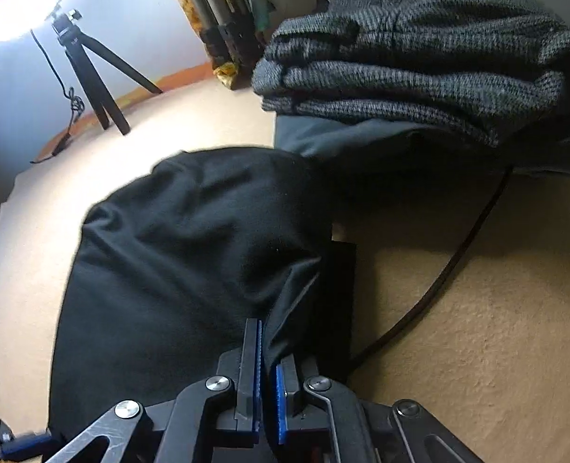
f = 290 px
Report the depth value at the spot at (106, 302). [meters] 0.138 meters
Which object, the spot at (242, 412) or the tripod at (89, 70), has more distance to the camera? the tripod at (89, 70)
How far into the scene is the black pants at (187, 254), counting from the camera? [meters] 0.131 meters
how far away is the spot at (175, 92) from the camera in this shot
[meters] 0.348 meters
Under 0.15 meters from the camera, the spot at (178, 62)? no
